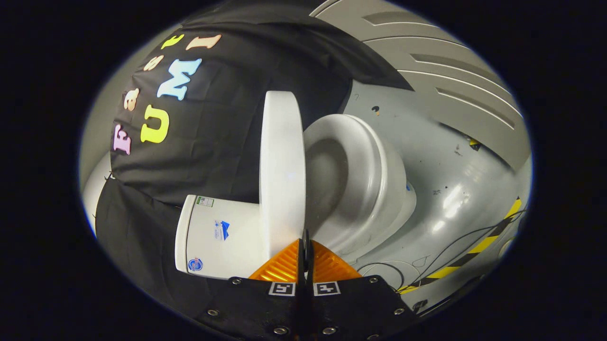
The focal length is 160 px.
the white tank at (x=216, y=234) observed depth (centimeters)	39
the surface at (x=301, y=67) camera distance (centimeters)	80
the surface at (x=180, y=195) depth estimate (centimeters)	86
